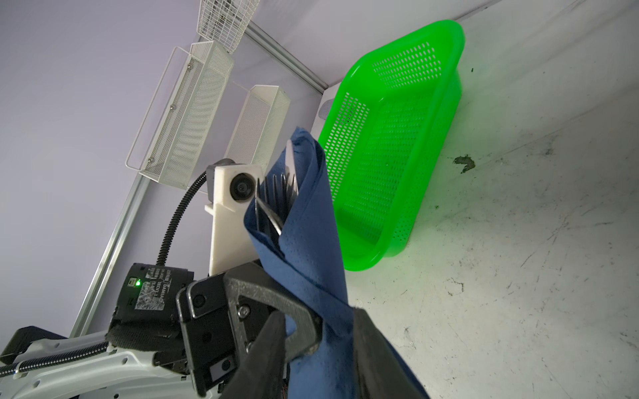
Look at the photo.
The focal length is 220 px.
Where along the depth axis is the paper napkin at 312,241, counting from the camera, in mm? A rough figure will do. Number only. 104
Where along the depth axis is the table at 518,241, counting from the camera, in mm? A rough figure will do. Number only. 259
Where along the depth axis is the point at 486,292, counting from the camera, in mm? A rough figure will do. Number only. 267
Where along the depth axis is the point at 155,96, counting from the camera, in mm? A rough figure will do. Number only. 574
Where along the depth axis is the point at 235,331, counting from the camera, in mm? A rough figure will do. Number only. 146
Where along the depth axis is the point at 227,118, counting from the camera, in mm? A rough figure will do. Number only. 678
